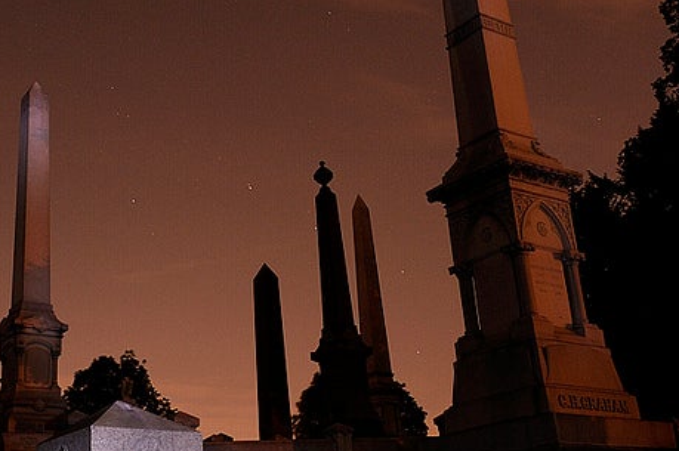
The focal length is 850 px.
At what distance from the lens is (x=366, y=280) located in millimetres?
29047

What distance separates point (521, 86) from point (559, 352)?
5984 mm

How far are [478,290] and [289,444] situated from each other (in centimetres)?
710

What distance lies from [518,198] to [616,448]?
4.68m

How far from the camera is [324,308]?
25990 mm

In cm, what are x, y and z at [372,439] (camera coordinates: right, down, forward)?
(71, 509, 2044)

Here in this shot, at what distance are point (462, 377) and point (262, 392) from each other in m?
13.4

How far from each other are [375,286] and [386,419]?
4961 millimetres

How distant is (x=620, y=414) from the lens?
15.8 m

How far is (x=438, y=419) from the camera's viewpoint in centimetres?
1794

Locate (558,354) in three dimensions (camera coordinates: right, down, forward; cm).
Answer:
(369, 222, 1533)

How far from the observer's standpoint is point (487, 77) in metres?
18.0

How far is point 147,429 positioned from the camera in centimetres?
475

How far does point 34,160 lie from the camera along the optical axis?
2164 cm

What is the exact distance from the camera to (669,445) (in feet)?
51.7

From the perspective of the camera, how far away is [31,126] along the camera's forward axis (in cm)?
2202

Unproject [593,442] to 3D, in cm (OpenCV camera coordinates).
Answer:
(407, 355, 1464)
